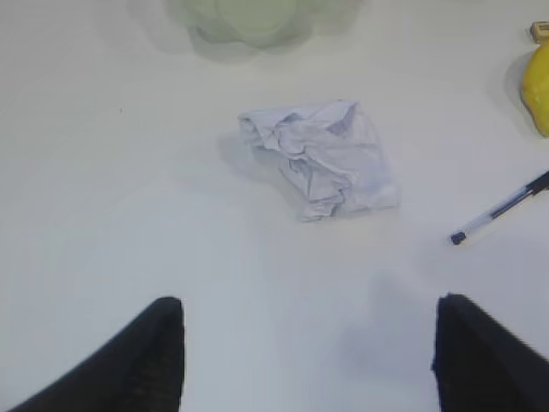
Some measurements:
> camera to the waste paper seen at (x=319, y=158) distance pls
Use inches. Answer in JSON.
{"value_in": 15.7}
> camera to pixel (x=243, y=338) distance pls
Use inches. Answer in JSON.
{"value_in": 15.3}
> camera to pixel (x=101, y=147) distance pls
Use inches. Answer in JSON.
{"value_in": 19.2}
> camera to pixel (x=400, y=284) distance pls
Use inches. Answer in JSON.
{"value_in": 15.9}
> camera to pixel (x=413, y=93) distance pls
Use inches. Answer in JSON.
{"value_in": 19.8}
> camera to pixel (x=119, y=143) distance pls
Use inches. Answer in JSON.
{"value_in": 19.2}
